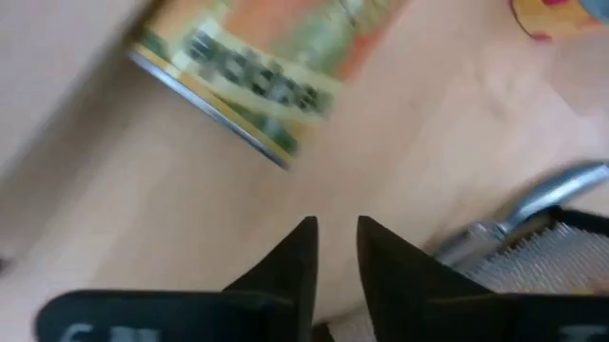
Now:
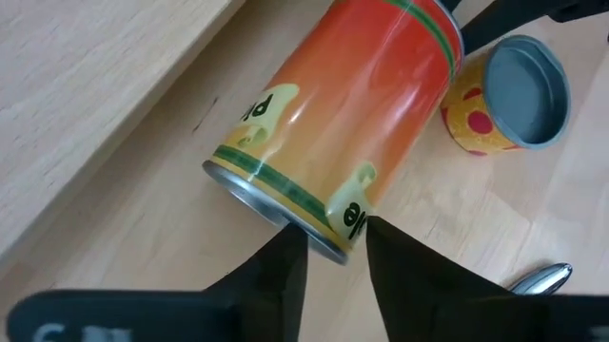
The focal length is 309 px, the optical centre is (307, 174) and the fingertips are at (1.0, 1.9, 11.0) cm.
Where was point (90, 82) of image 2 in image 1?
out of view
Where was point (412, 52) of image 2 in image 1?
out of view
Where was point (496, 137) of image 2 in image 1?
[570, 10]
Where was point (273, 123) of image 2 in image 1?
out of view
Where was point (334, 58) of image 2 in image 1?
out of view
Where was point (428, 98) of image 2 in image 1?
out of view
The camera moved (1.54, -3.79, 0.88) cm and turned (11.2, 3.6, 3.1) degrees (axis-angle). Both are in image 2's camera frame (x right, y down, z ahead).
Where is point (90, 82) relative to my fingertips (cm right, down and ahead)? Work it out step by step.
Same point in image 1: out of view, so can't triangulate
Estimated depth ≈ 9.3 cm
Right of the camera = (x − centre x) × depth ÷ focal length = (90 − 307) × 9.3 ÷ 309 = -6.5 cm
Down from the camera = (y − centre y) × depth ÷ focal length = (82 − 174) × 9.3 ÷ 309 = -2.8 cm
Offset = (right, down, depth) − fingertips = (-6.5, -2.8, 9.3) − (1.0, 1.9, 11.0) = (-7.5, -4.7, -1.7) cm
Would the fingertips close on that exact spot? no
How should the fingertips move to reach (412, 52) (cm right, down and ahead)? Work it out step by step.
Same point in image 1: out of view, so can't triangulate
Estimated depth ≈ 10.8 cm
Right of the camera = (x − centre x) × depth ÷ focal length = (412 − 307) × 10.8 ÷ 309 = 3.7 cm
Down from the camera = (y − centre y) × depth ÷ focal length = (52 − 174) × 10.8 ÷ 309 = -4.3 cm
Offset = (right, down, depth) − fingertips = (3.7, -4.3, 10.8) − (1.0, 1.9, 11.0) = (2.7, -6.2, -0.2) cm
Would the fingertips close on that exact spot? no
